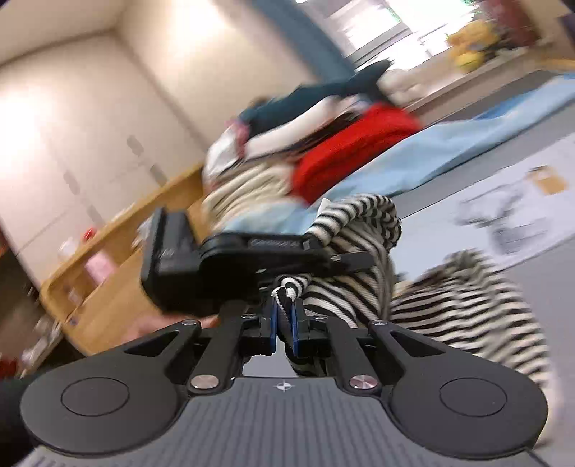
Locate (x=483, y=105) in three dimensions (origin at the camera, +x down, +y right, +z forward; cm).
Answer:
(-69.7, 97.7, 95.7)

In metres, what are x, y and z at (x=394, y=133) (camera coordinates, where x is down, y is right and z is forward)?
(-0.405, 0.385, 0.880)

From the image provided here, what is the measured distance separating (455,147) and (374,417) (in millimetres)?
853

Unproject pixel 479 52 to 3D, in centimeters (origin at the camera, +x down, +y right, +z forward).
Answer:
(-102.3, 101.7, 88.3)

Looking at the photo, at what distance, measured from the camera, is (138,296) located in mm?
1078

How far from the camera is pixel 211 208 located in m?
1.352

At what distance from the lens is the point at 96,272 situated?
1002 mm

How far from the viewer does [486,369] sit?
51mm

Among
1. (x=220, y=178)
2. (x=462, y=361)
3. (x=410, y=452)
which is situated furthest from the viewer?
(x=220, y=178)

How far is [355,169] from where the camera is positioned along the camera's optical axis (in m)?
0.971

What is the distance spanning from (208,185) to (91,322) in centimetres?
92.3

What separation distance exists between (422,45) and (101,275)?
2.691m

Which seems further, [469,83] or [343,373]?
[469,83]

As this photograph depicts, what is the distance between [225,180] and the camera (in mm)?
1327

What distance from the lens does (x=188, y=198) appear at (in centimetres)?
147.3

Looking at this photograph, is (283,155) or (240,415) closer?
(240,415)

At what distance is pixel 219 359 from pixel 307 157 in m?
1.117

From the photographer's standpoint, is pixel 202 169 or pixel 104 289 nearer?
pixel 104 289

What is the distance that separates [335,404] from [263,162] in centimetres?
125.2

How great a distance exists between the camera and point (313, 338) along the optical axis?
8.8cm

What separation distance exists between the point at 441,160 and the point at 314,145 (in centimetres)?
56.8

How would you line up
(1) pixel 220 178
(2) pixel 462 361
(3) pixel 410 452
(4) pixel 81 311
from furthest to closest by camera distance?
(1) pixel 220 178 → (4) pixel 81 311 → (2) pixel 462 361 → (3) pixel 410 452

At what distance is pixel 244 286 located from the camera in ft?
0.534
